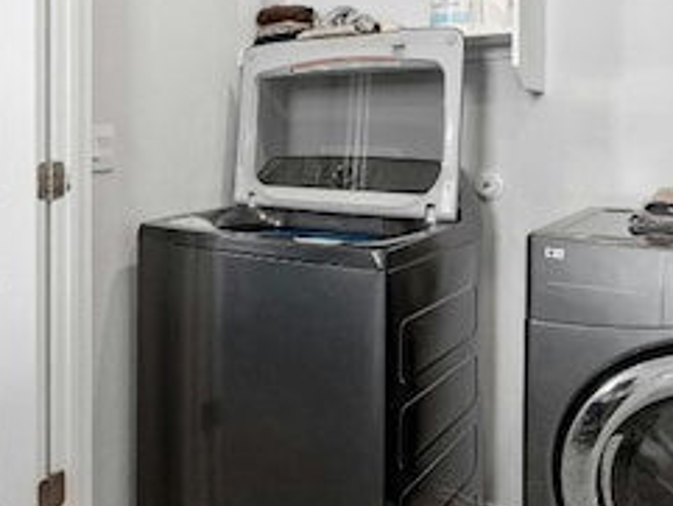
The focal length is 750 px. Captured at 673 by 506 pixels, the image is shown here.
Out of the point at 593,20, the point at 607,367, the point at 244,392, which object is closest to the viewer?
the point at 607,367

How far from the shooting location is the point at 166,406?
6.46 feet

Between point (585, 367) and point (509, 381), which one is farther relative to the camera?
point (509, 381)

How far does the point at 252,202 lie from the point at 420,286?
26.5 inches

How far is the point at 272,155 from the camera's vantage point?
238cm

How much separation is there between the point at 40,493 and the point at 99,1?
1.19 meters

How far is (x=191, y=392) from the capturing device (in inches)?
75.2

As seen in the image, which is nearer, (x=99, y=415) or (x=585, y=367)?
(x=585, y=367)

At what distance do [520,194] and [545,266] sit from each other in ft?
2.72

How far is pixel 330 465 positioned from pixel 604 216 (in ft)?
2.78

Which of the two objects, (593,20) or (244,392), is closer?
(244,392)

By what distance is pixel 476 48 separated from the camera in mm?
2303

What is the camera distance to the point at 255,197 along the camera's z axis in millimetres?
2280

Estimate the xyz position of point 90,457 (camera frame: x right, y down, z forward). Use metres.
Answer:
(-0.62, 0.50, 1.88)

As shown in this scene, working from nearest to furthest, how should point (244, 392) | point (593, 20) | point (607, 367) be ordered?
1. point (607, 367)
2. point (244, 392)
3. point (593, 20)

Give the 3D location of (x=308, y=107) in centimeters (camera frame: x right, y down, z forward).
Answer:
(-10, -47, 244)

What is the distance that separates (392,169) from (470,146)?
0.27 m

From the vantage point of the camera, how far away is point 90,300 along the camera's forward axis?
5.89ft

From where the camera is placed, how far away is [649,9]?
2.14 meters

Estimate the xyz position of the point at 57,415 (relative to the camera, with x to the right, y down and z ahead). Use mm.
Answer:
(-659, 381, 1746)

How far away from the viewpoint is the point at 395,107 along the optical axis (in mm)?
2309

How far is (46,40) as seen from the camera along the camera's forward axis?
157 cm

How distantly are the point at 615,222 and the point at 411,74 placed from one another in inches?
27.7
